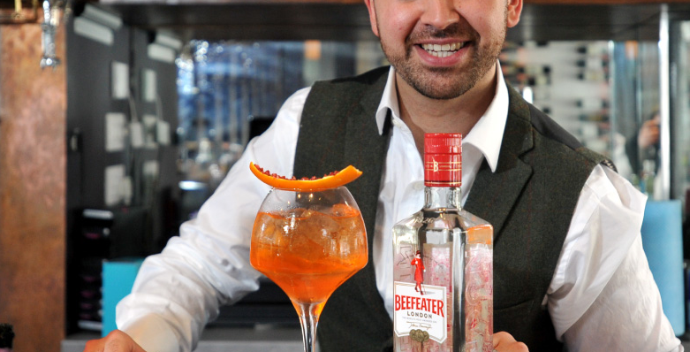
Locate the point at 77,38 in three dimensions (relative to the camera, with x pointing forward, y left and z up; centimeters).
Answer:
(218, 66, 34)

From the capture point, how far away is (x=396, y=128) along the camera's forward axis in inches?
59.1

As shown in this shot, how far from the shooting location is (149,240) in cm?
257

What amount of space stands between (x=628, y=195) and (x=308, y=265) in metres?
0.83

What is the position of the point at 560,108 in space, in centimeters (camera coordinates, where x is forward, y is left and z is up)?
(252, -63, 20)

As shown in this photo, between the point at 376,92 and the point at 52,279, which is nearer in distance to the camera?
the point at 376,92

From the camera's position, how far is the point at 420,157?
57.5 inches

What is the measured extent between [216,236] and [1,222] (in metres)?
0.89

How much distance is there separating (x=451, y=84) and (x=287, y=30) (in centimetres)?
125

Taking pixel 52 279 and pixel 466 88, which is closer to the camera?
pixel 466 88

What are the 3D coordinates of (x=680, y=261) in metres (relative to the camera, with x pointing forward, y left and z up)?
(1.94, -0.76, -0.19)

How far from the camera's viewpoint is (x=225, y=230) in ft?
4.90

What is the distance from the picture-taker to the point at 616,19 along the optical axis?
90.7 inches

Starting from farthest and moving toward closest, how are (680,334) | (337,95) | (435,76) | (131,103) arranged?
(131,103)
(680,334)
(337,95)
(435,76)

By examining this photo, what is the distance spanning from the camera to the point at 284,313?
85.5 inches

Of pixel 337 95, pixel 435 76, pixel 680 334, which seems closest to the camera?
pixel 435 76

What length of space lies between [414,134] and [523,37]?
1117 mm

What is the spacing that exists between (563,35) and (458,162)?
1.92 metres

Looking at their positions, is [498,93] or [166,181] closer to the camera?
[498,93]

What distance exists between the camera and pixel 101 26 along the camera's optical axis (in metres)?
2.34

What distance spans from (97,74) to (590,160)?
4.61ft

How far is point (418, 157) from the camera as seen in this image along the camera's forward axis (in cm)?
146

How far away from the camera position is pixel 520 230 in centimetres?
134
